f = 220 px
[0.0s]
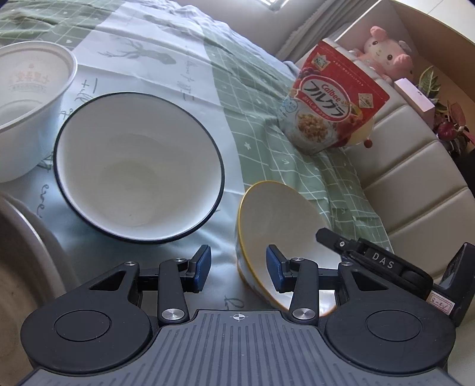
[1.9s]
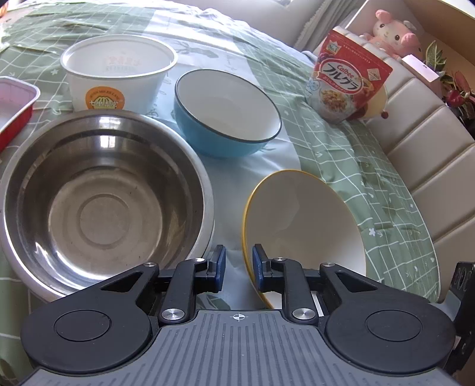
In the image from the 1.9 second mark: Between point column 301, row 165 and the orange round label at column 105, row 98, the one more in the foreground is the orange round label at column 105, row 98.
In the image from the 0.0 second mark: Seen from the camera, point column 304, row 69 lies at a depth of 18.4 inches.
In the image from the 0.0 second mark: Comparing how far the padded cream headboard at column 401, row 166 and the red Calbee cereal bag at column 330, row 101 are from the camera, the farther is the padded cream headboard.
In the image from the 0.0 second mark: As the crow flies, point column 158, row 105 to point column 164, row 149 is 1.7 inches.
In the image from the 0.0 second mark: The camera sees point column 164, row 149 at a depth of 7.5 inches.
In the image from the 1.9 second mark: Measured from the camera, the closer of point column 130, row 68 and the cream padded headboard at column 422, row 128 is point column 130, row 68.
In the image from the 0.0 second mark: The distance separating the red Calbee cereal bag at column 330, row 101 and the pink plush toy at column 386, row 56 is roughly 38.5 inches.
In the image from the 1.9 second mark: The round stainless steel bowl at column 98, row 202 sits 6.9 inches from the camera.
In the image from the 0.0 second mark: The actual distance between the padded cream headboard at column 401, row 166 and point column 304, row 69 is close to 17.3 inches.
